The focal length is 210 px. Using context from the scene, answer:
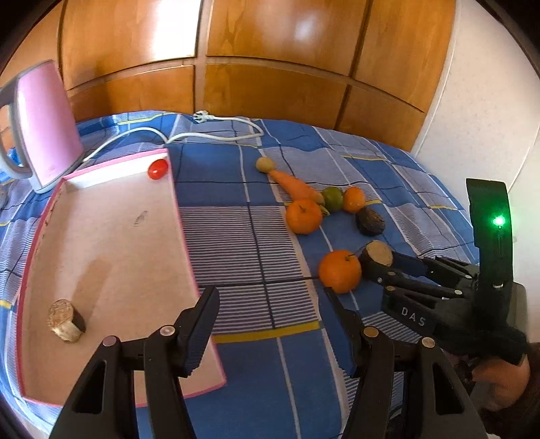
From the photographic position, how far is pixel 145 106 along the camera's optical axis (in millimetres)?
355

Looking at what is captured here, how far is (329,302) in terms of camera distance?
0.097m

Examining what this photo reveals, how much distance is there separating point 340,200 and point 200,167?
0.200m

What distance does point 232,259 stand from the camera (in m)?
0.187

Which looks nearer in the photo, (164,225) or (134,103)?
(164,225)

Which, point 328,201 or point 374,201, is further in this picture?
point 374,201

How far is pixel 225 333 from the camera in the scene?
0.461 feet

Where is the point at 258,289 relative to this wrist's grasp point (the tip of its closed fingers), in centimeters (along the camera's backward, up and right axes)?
(-4.0, -1.1, -0.8)

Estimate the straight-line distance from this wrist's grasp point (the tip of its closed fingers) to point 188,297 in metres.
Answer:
0.068

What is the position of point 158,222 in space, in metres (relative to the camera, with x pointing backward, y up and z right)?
(-0.199, 0.014, -0.116)

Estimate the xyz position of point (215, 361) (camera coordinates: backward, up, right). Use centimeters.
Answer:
(-10.1, -7.2, -3.0)

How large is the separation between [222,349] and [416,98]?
827 millimetres

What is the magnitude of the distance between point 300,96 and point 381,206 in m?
0.352

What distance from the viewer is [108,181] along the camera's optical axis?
22.9 cm

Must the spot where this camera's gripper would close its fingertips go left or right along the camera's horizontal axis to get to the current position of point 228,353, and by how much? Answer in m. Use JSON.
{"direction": "left", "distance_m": 0.028}

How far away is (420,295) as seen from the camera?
4.24 inches

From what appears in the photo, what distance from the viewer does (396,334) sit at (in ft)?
0.500

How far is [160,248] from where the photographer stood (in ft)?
0.587

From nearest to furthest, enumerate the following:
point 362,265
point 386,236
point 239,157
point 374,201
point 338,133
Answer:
point 362,265 < point 386,236 < point 374,201 < point 239,157 < point 338,133

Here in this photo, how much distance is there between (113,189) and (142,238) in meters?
0.114

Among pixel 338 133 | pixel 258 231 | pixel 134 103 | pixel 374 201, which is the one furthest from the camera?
pixel 338 133

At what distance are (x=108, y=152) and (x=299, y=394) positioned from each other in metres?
0.434

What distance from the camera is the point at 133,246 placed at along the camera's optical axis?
173 millimetres

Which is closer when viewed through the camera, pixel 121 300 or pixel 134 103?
pixel 121 300

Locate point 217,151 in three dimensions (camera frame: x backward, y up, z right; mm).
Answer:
(-307, 134, -81)

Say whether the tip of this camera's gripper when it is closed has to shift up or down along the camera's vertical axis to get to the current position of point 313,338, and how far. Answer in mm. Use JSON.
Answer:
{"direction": "down", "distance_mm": 46}

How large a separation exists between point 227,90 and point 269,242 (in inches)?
15.67
